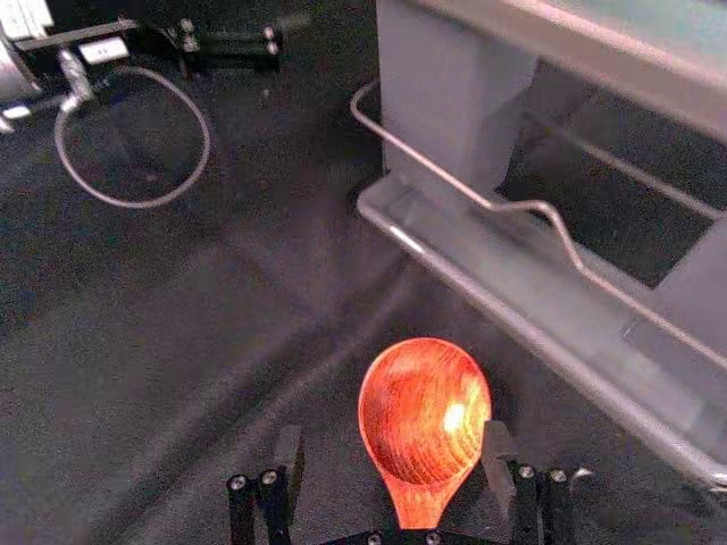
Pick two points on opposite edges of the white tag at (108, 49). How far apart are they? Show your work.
Actual span ≈ 2.2 cm
Endpoints: (83, 56), (126, 45)
Span in pixels = √((126 − 83)² + (56 − 45)²) = 44 px
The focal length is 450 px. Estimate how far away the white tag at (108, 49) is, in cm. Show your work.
Distance = focal length × actual span ÷ span in pixels = 450 × 2.2 ÷ 44 = 22.5 cm
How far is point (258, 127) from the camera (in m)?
0.34
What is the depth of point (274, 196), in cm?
30.7
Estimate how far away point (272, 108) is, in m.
0.35
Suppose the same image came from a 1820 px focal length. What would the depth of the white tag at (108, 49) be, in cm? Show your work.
Distance = focal length × actual span ÷ span in pixels = 1820 × 2.2 ÷ 44 = 91.0 cm
